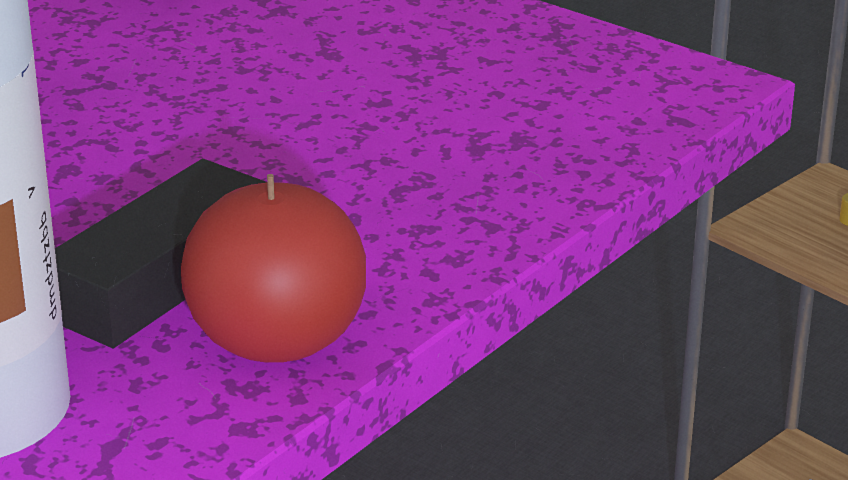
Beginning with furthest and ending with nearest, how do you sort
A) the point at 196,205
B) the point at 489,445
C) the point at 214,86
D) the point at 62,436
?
1. the point at 489,445
2. the point at 214,86
3. the point at 196,205
4. the point at 62,436

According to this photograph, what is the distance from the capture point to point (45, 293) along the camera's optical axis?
0.75 m

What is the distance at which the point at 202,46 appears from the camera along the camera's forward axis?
1.06 meters

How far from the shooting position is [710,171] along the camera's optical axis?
3.232 ft

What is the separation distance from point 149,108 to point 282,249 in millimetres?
251

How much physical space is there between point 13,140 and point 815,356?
5.009 ft

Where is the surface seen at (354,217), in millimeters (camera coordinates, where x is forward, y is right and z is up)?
(912, -31, 10)

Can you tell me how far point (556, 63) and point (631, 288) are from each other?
1.21 metres

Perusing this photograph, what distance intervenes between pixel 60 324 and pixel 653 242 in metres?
1.60

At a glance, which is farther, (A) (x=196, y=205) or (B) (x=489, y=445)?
(B) (x=489, y=445)

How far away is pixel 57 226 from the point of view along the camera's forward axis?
0.91m

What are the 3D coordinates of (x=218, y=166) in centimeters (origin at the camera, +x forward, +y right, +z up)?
(89.2, -9.1, 3.2)

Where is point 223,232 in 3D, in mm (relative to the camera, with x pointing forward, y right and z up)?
(781, -77, 3)

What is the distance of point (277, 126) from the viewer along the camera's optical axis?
0.99 meters

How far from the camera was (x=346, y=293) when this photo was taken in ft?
2.59

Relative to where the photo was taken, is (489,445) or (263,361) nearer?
(263,361)

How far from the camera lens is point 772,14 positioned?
283.9cm

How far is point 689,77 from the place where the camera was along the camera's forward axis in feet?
3.39

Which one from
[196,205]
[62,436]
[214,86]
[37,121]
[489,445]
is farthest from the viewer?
[489,445]

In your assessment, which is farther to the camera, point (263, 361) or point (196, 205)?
point (196, 205)

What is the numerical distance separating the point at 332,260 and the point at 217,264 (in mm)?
44

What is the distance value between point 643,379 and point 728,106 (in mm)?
1102

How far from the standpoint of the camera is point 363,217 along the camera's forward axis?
912mm
